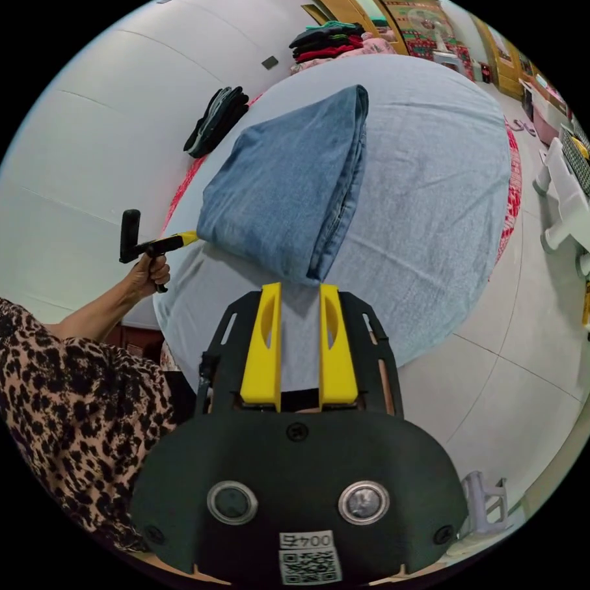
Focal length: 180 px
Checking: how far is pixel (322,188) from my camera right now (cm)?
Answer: 21.3 centimeters
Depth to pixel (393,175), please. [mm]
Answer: 183 millimeters
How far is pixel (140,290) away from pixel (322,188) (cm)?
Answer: 40.7 centimeters
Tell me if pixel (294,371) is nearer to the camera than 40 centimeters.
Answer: Yes
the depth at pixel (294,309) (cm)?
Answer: 22.9 centimeters
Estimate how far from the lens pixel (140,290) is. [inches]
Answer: 12.4 inches
